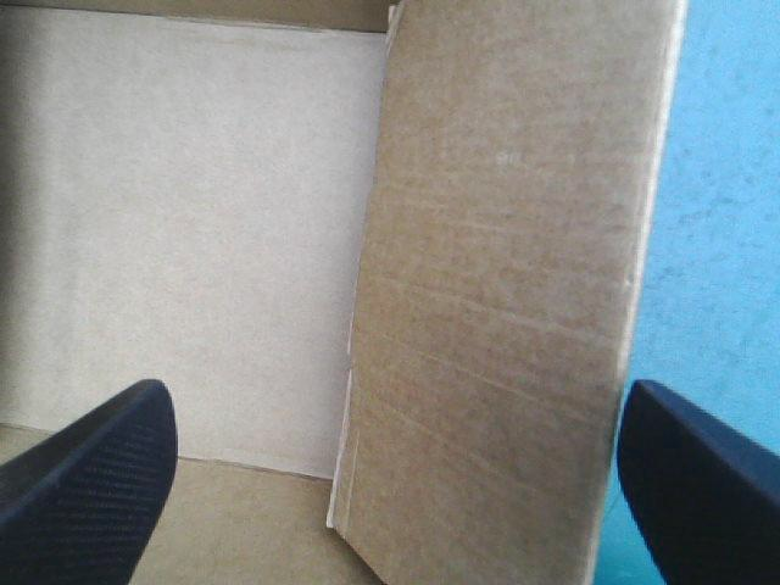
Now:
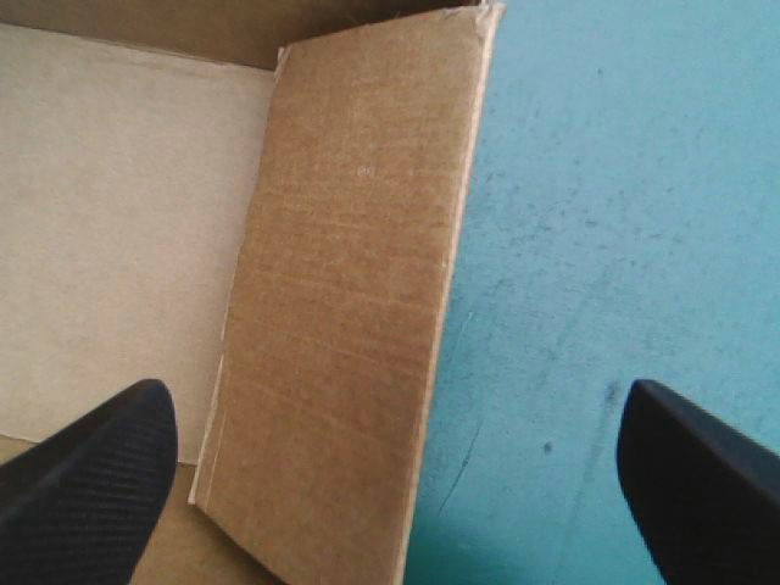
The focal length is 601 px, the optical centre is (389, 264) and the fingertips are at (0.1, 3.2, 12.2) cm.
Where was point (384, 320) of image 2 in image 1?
[544, 349]
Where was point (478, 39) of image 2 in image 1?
out of view
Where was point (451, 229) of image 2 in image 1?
[637, 235]
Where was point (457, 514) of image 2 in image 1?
[615, 540]
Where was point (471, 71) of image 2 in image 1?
[660, 7]
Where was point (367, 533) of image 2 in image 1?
out of view
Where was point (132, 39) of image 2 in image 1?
[218, 13]
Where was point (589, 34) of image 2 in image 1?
out of view
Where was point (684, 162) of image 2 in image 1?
out of view
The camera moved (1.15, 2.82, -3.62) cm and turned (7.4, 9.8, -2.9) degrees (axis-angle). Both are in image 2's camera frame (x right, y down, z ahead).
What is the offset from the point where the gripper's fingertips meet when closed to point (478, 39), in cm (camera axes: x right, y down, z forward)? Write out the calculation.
Same point in image 1: out of view, so can't triangulate
Estimated depth ~ 15.3 cm
Right of the camera = (x - centre x) * depth / focal length = (478 - 389) * 15.3 / 601 = 2.3 cm
Down from the camera = (y - centre y) * depth / focal length = (39 - 264) * 15.3 / 601 = -5.7 cm
From the fingertips = (right, down, depth) - fingertips = (2.3, -5.7, 15.3) - (0.1, 3.2, 12.2) = (2.2, -8.9, 3.1) cm
If I closed now, would that point be between the fingertips? no
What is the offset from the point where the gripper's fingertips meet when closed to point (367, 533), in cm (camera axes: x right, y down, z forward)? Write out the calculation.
Same point in image 1: out of view, so can't triangulate
Estimated depth ~ 15.2 cm
Right of the camera = (x - centre x) * depth / focal length = (367 - 389) * 15.2 / 601 = -0.6 cm
Down from the camera = (y - centre y) * depth / focal length = (533 - 264) * 15.2 / 601 = 6.8 cm
From the fingertips = (right, down, depth) - fingertips = (-0.6, 6.8, 15.2) - (0.1, 3.2, 12.2) = (-0.7, 3.6, 3.0) cm
If I closed now, would that point be between the fingertips? no
